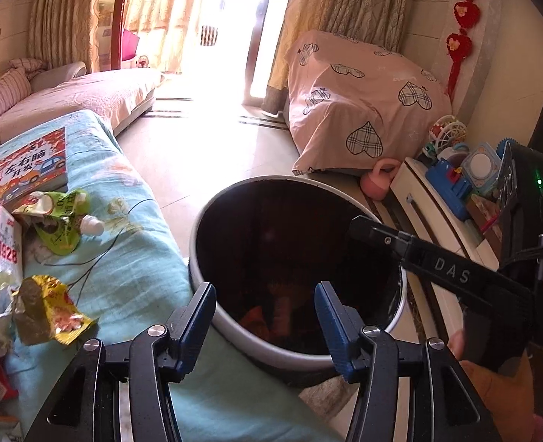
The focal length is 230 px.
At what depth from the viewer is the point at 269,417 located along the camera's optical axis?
0.110 meters

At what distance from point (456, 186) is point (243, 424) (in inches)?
41.41

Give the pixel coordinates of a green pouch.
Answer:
(56, 221)

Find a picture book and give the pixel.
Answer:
(25, 167)

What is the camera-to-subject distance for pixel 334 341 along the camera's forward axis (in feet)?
0.265

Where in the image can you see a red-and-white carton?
[3, 244]

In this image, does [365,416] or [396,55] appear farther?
[396,55]

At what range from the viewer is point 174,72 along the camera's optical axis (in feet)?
8.686

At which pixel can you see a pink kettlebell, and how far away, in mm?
(379, 179), 1172 mm

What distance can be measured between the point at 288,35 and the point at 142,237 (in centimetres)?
193.0

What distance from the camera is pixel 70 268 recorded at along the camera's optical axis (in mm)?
154

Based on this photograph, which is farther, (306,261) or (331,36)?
(331,36)

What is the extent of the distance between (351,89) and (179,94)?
1768 millimetres

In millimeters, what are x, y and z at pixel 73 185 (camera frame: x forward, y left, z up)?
(223, 258, 50)

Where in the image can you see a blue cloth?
(142, 266)

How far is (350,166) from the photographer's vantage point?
1149 mm

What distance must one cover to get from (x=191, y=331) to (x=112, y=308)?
12.2 centimetres

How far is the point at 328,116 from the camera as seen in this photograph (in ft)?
3.188

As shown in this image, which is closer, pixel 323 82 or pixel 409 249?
pixel 409 249

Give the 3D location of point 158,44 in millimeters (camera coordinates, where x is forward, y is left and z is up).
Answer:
(2316, 1564, 2535)

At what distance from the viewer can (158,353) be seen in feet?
0.206

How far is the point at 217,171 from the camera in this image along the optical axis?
1.182 metres

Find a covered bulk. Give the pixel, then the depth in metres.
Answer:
[365,103], 1.017 metres
